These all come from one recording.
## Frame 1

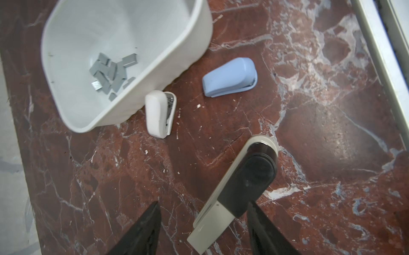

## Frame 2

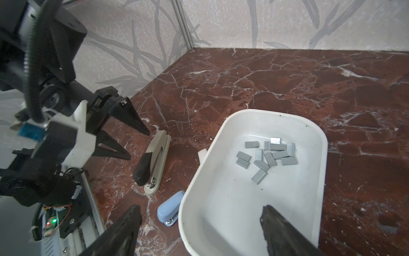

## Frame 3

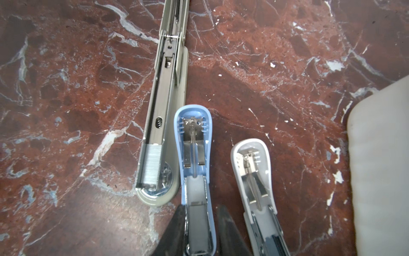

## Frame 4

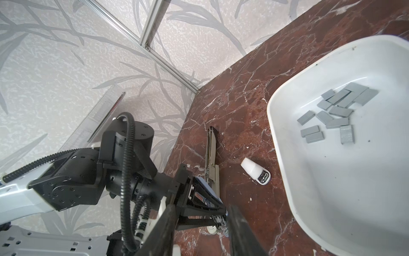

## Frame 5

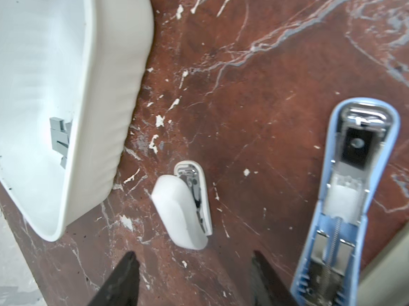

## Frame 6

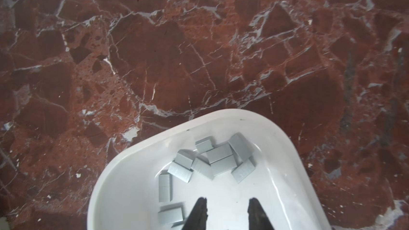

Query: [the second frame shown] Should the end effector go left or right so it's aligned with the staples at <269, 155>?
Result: Right!
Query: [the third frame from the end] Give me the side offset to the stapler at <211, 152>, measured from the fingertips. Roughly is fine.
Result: Estimate: 39 millimetres to the right.
